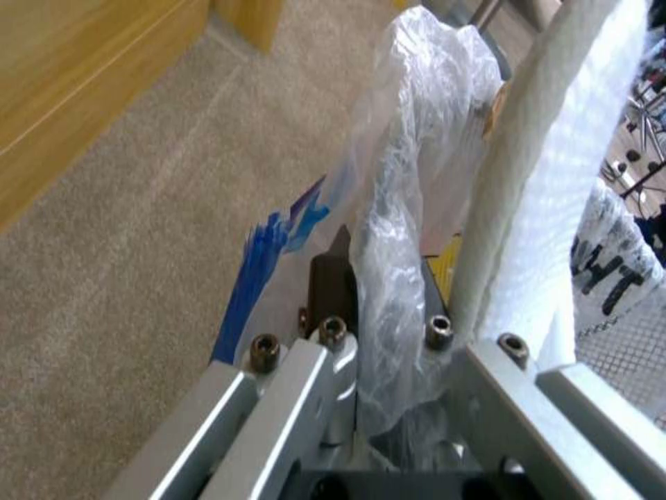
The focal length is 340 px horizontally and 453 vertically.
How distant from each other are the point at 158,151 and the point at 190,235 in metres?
0.126

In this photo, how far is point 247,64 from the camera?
74.2 cm

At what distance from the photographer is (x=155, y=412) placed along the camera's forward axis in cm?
40.7

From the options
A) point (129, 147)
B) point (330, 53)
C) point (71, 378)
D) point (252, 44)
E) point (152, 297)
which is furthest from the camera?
point (330, 53)

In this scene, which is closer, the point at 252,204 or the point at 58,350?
the point at 58,350

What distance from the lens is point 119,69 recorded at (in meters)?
0.491

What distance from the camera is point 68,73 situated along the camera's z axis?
426 mm

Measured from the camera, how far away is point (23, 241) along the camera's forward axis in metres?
0.409

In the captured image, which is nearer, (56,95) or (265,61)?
(56,95)

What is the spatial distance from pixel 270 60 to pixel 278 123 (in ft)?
0.500

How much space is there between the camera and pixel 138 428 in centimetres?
39.3

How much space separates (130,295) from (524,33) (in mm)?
2615

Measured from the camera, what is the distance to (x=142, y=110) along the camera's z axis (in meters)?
0.563

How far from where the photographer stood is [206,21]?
0.705m

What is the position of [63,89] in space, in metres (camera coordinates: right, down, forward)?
(-0.331, -0.151, 0.415)

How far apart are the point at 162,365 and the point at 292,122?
0.473 m

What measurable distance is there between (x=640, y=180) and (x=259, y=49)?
85.10 inches

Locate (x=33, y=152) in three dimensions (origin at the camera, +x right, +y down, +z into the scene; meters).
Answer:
(-0.352, -0.089, 0.397)

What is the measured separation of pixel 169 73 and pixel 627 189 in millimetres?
2306

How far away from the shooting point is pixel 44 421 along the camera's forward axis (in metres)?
0.355

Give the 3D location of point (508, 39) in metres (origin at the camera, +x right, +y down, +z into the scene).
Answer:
(1.066, -0.951, 1.999)

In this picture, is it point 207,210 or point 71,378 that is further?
point 207,210

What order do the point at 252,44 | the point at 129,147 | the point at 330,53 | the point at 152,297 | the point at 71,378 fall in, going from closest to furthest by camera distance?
the point at 71,378, the point at 152,297, the point at 129,147, the point at 252,44, the point at 330,53
